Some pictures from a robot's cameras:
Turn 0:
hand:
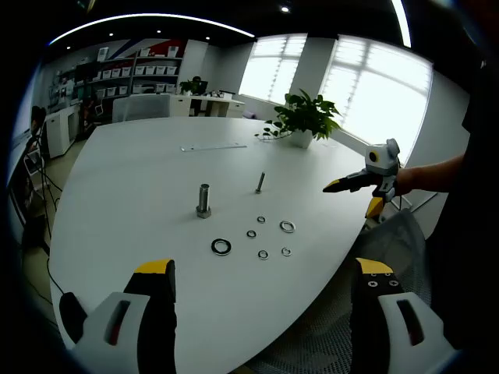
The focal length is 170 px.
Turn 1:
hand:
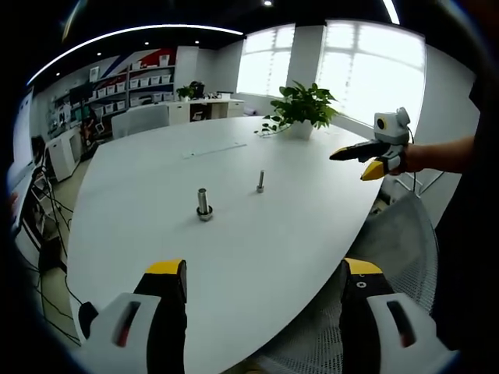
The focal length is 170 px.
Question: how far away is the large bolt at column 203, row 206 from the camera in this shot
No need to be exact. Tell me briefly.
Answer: It's about 12 inches away.

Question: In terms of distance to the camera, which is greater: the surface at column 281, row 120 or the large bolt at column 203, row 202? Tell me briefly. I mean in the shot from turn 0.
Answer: That's the surface at column 281, row 120.

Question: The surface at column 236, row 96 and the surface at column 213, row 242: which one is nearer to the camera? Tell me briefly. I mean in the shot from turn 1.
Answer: The surface at column 213, row 242 is closer to the camera.

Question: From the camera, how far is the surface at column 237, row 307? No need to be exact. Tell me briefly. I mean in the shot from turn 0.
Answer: I'd estimate 7 inches.

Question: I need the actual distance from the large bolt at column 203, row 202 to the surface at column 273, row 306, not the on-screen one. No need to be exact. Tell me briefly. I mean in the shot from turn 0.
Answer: The distance is about 8 inches.

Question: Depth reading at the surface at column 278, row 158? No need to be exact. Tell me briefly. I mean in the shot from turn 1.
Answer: It's roughly 25 inches from the lens.

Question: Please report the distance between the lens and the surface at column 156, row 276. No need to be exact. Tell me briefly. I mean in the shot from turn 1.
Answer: The surface at column 156, row 276 sits about 3 inches away.

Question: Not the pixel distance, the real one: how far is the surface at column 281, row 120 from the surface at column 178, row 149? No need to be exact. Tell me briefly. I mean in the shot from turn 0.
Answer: That's roughly 24 inches.

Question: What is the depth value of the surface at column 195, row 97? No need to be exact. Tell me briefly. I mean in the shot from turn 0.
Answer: Approximately 98 inches.

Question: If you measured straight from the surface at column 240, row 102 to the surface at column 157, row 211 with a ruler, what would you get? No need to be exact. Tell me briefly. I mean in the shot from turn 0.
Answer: About 134 inches apart.

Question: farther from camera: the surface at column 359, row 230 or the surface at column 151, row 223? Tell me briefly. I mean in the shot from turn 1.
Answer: I'd go with the surface at column 359, row 230.

